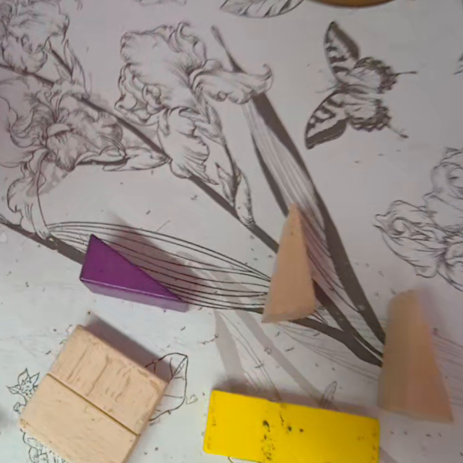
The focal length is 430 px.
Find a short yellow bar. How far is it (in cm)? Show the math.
Location: (292, 435)
Edge pixels: (206, 421), (379, 451)
Size in the image = √((379 - 206)² + (451 - 421)²) = 176 px
True size ≈ 9.1 cm
Depth = focal length · true size / size in the image = 430 · 9.1 / 176 = 22.2 cm
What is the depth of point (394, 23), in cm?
30.8
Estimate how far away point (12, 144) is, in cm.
28.5
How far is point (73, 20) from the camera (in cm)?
30.9
